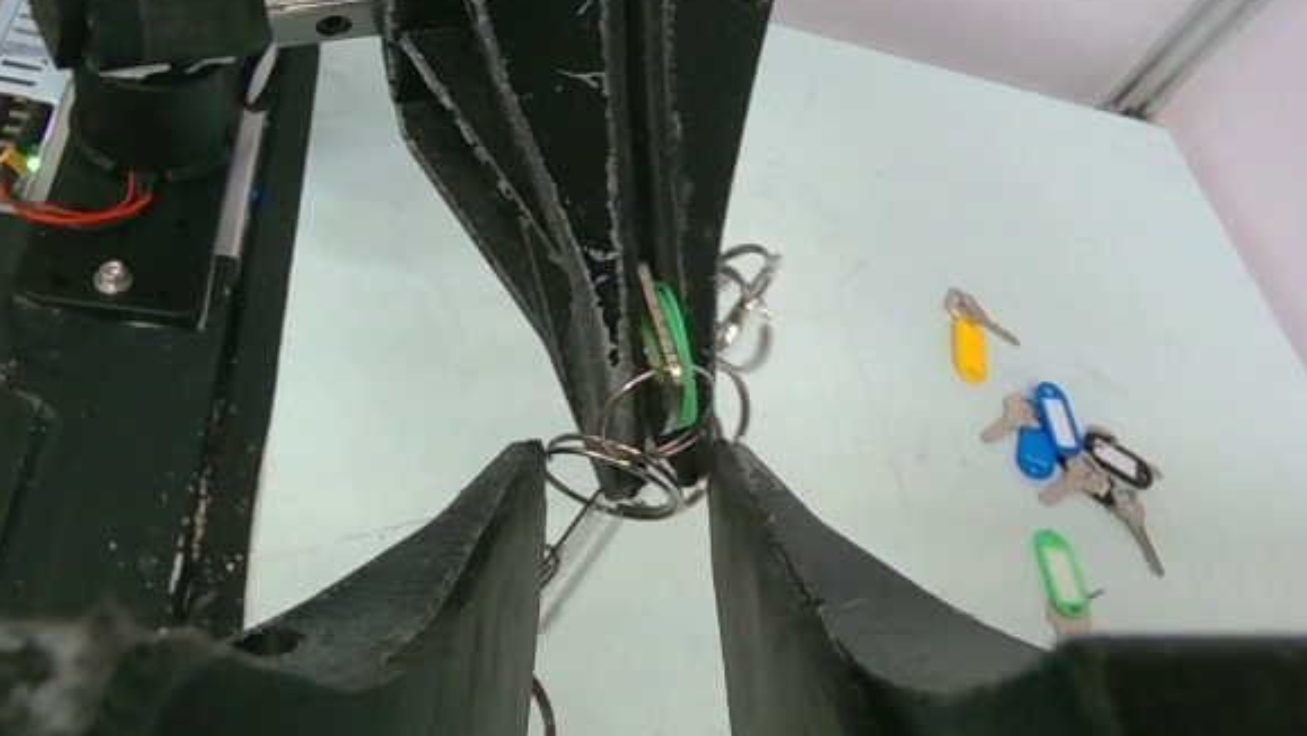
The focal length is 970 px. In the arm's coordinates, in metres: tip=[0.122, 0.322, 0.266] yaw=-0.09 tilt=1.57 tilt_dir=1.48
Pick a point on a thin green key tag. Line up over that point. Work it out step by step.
Thin green key tag: at (1057, 561)
Spot straight below the gripper: (627, 460)
Error right in the image: about 0.325 m
Error up in the image: about 0.152 m (measured in the arm's xy plane; from this camera angle, the point appears below the landing spot)
Image right, in the arm's axes = (cos(yaw), sin(yaw)) = (cos(-0.09), sin(-0.09)) = (0.996, -0.090)
Image up, in the arm's axes = (-sin(yaw), cos(yaw)) = (0.090, 0.996)
Move = error right * image right + error up * image up = 0.325 * (0.996, -0.090) + 0.152 * (0.090, 0.996) = (0.337, 0.122) m
New position = tip + move = (0.122, 0.322) + (0.337, 0.122) = (0.459, 0.444) m
Distance to move = sqrt(0.337^2 + 0.122^2) = 0.358 m
Lined up already (within 0.02 m)? 0.358 >= 0.02, so no
